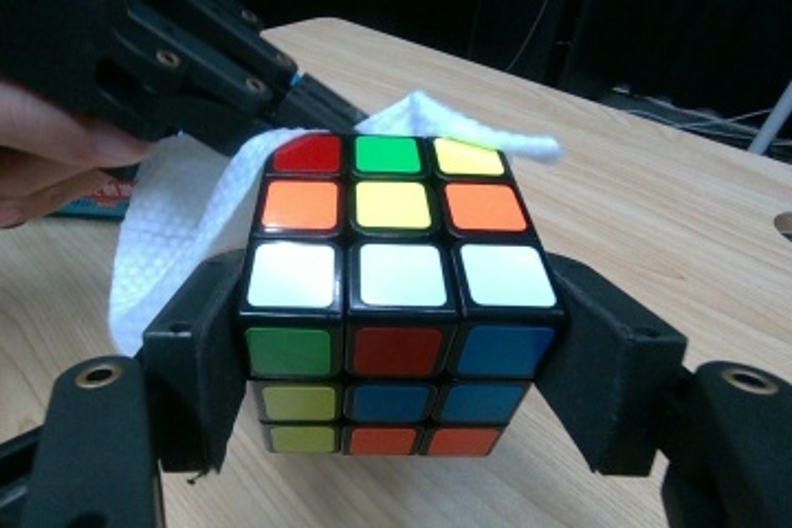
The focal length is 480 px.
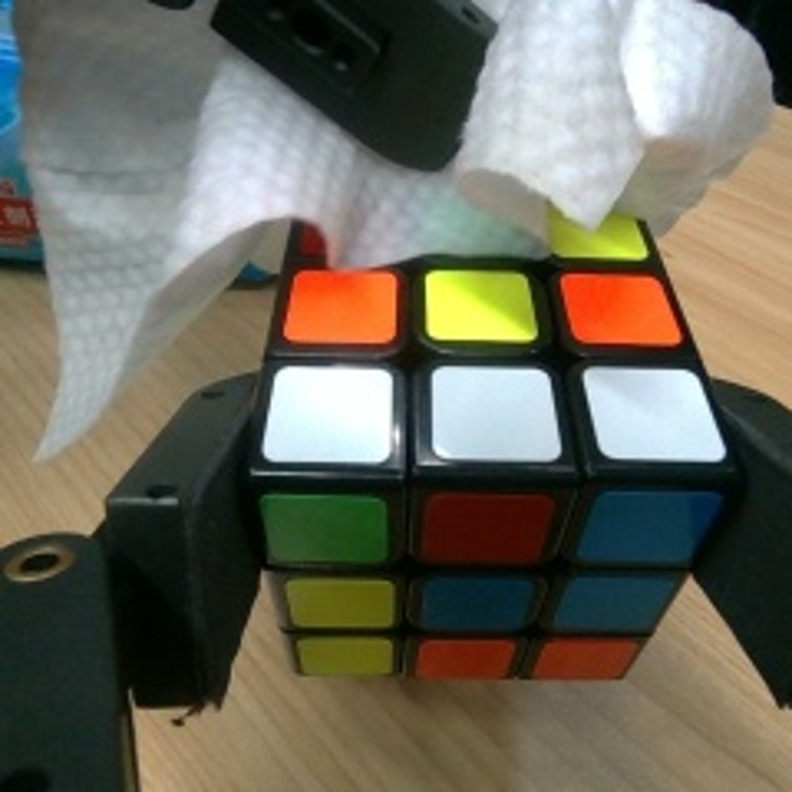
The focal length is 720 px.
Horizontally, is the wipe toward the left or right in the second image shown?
left

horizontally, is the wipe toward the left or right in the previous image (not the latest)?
left

